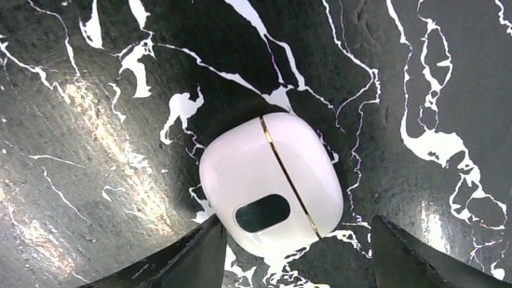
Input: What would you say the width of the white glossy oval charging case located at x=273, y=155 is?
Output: 4.6 centimetres.
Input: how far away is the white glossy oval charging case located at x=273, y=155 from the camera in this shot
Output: 12.5 centimetres.
